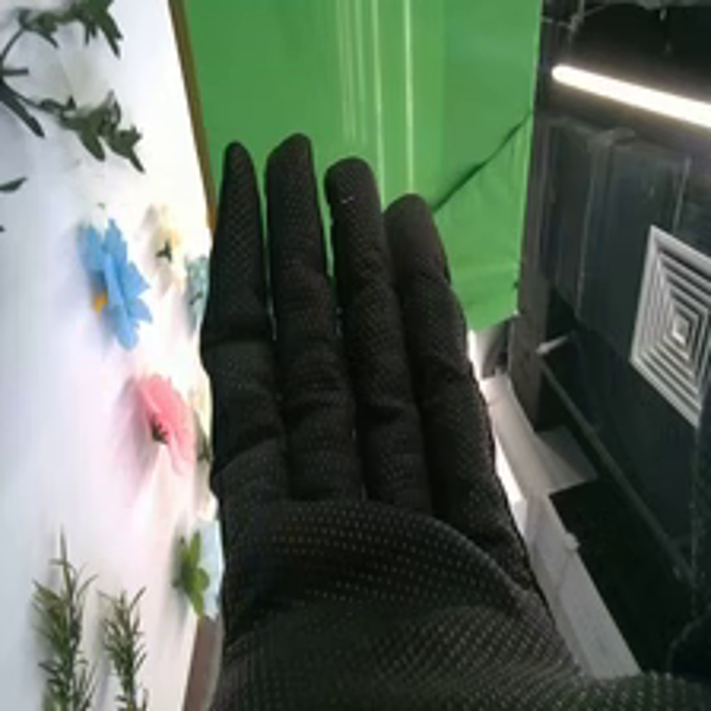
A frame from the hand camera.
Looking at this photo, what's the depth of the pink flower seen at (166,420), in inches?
The pink flower seen at (166,420) sits about 10.1 inches away.
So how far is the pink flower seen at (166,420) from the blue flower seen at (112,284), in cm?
approx 6.5 centimeters
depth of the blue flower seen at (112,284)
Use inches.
Close to 8.7 inches.
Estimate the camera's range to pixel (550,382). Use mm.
Around 3266 millimeters.
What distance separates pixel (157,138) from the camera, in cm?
Pixel (157,138) sits about 32.9 centimeters away.
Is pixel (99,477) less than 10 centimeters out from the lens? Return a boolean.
False
